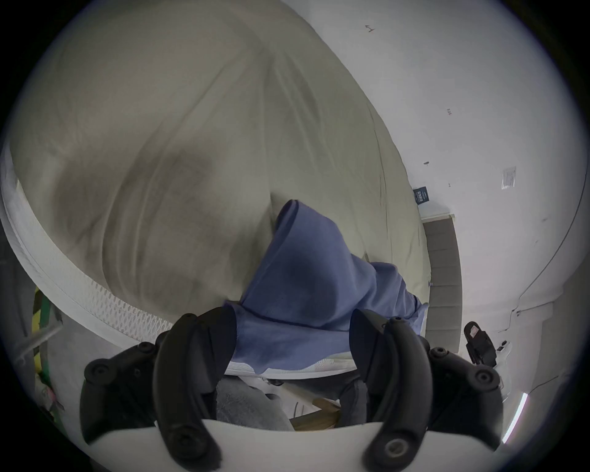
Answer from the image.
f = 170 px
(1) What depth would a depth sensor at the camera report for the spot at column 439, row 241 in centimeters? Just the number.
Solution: 113.5
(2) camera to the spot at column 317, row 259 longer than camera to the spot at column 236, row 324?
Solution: yes
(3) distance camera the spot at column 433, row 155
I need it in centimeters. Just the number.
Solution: 89.1
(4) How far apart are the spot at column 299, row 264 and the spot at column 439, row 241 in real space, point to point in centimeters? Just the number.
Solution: 156.8
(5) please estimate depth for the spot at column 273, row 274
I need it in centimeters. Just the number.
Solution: 12.7
